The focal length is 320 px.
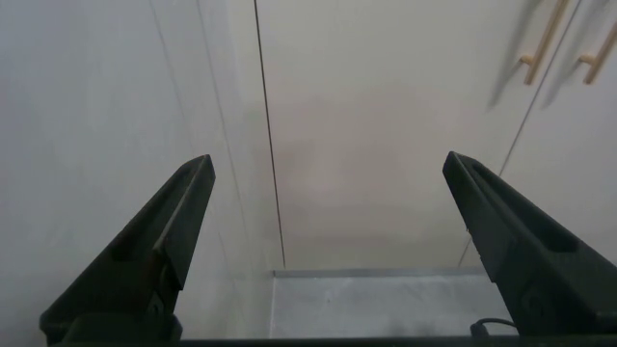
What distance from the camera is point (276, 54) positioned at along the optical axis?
38.8cm

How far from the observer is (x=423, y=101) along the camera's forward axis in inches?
17.31

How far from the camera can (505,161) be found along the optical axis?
51.4 cm

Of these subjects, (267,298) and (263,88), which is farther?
(267,298)

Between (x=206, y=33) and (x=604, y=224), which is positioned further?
(x=604, y=224)

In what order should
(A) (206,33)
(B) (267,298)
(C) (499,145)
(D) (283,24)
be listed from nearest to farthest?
1. (A) (206,33)
2. (D) (283,24)
3. (C) (499,145)
4. (B) (267,298)

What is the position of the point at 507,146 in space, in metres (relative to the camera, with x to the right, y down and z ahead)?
(0.317, -0.046, 0.496)

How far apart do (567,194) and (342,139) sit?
0.437m

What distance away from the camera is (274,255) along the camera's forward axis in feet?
2.121

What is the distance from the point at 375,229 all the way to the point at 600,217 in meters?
0.437

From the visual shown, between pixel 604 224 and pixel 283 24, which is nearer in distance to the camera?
pixel 283 24

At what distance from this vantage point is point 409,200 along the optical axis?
0.560 meters

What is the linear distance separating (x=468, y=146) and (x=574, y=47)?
6.95 inches

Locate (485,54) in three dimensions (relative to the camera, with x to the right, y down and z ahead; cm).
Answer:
(22.8, -15.7, 40.2)

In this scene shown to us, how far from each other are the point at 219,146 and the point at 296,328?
21.50 inches

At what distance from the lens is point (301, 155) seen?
0.487 meters

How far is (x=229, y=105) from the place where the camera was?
1.188 ft

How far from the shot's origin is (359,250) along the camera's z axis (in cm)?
64.6

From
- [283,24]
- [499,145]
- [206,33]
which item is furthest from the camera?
[499,145]

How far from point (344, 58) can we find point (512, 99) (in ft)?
0.830

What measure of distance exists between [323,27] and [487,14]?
196mm

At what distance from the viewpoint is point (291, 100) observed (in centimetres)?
42.9

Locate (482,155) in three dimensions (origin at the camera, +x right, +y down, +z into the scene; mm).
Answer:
(281, -33, 505)
